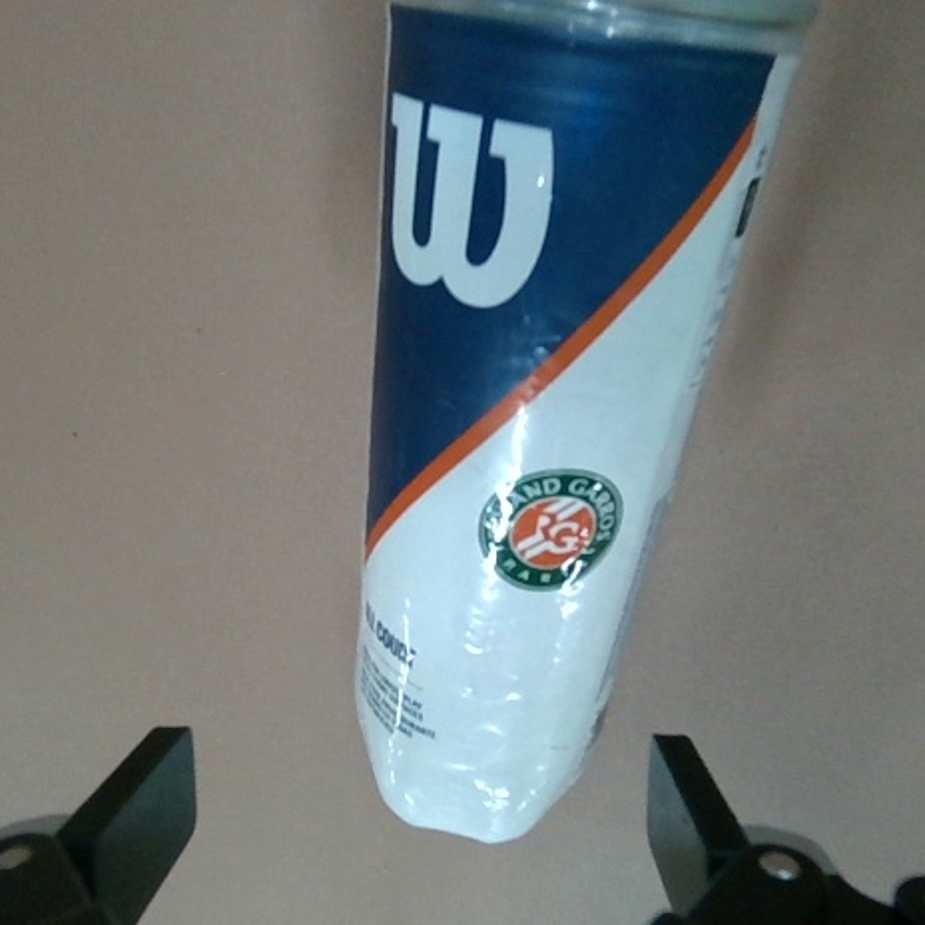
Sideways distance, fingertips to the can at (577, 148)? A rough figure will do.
Right 3 centimetres.
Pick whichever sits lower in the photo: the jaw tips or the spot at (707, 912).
The spot at (707, 912).
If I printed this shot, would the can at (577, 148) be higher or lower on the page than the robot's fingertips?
Higher.
